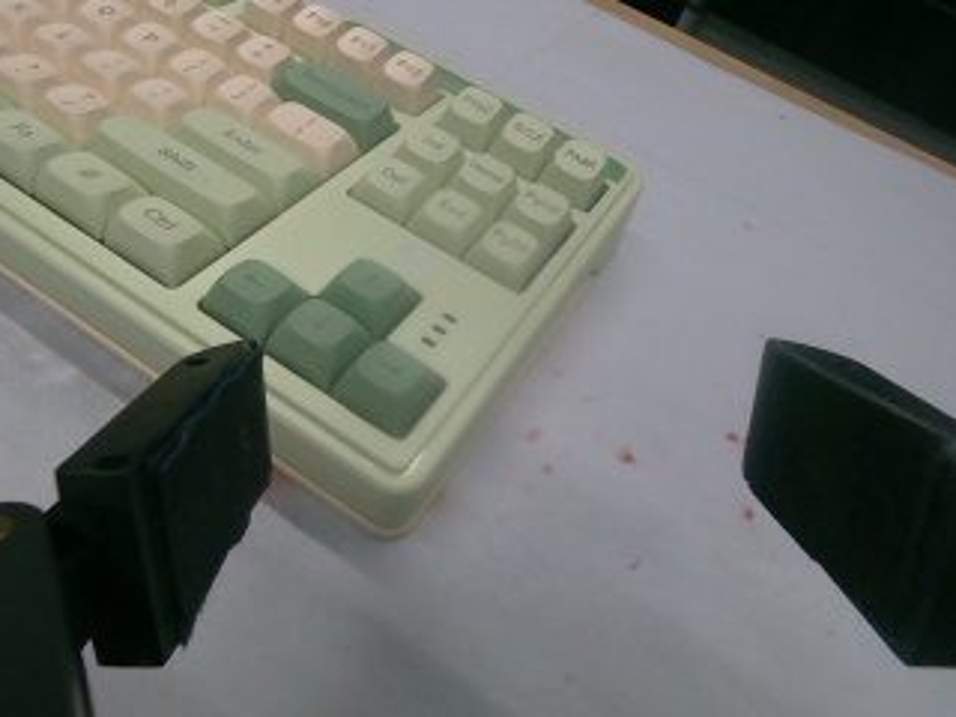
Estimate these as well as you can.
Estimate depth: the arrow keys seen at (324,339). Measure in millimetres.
About 142 millimetres.
